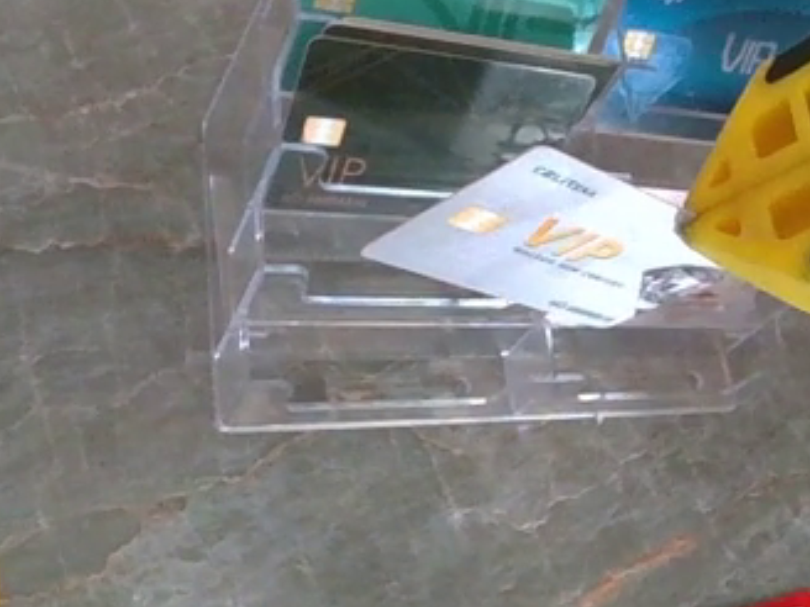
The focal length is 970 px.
pale credit card (x, y):
(522,238)
